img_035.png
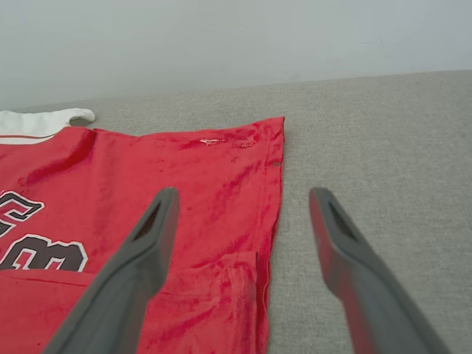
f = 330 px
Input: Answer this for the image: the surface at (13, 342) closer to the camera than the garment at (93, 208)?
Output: Yes
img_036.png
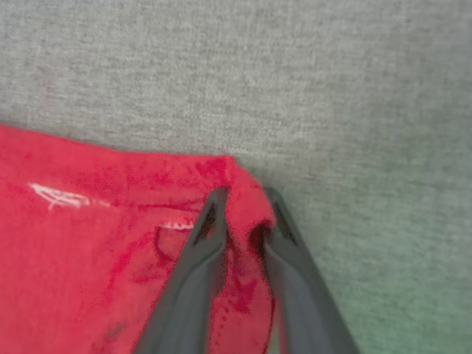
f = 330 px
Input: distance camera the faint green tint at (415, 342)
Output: About 8.7 cm
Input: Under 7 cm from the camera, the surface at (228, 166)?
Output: No
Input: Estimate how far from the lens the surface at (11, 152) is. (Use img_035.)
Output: About 37.4 cm
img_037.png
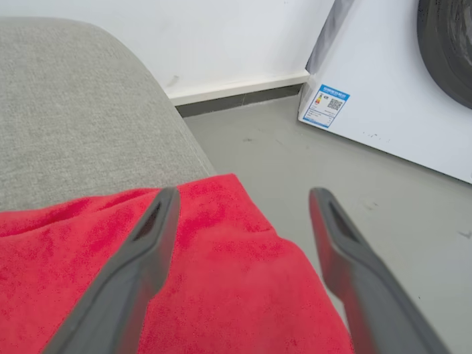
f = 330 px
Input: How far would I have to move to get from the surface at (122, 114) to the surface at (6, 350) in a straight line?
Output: About 17.2 cm
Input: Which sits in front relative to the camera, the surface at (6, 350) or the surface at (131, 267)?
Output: The surface at (131, 267)
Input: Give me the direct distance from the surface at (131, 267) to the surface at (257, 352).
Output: About 9.9 cm
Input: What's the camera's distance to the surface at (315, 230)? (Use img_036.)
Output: About 9.1 cm
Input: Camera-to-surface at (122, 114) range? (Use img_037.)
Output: About 25.0 cm
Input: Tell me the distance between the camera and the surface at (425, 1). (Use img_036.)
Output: About 8.6 cm
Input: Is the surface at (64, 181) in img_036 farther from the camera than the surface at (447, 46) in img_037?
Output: No
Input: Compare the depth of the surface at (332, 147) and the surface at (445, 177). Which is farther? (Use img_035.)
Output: The surface at (332, 147)
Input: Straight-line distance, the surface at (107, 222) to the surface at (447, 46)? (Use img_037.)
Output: About 75.1 cm
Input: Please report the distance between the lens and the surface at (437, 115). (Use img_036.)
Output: About 8.5 cm
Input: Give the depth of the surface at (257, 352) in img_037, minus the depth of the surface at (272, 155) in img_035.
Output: -14.6 cm
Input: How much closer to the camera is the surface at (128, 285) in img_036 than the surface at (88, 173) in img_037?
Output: 10.7 cm
